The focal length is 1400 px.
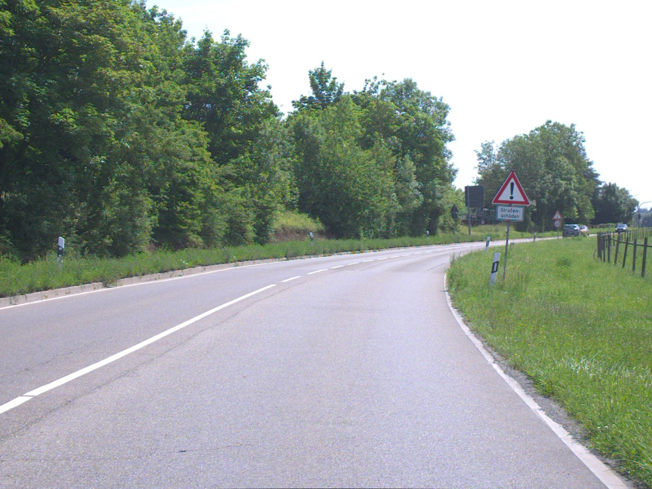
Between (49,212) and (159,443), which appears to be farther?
(49,212)

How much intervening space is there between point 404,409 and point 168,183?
4619 cm

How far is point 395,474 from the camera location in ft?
27.5

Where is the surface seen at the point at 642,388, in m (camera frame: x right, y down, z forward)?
(2.63, 1.18, 11.60)

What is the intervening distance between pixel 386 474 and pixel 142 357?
23.4 ft

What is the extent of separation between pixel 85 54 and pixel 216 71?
24508 millimetres

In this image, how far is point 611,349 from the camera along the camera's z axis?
1679 centimetres

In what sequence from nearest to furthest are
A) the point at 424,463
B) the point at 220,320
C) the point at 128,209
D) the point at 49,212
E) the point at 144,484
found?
the point at 144,484, the point at 424,463, the point at 220,320, the point at 49,212, the point at 128,209

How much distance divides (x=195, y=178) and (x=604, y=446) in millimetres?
49724

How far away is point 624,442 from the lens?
30.2 feet

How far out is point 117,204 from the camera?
45988 mm

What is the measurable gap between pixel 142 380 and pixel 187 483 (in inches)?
194

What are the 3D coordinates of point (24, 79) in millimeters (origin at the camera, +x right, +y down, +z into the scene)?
(-8984, -4881, 41602)

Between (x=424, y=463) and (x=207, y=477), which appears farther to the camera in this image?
(x=424, y=463)

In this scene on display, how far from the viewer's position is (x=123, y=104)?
44693 mm

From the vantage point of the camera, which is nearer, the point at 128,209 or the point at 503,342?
the point at 503,342

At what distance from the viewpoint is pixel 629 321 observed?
22079mm

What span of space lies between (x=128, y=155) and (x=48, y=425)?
37394mm

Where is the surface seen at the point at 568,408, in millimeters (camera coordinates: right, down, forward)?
(2006, 1345, 11566)

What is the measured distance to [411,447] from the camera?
9.39m

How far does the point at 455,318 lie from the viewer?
2240cm

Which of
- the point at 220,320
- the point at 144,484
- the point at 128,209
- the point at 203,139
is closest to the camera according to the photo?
the point at 144,484

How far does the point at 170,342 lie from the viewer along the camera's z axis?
16.9 meters
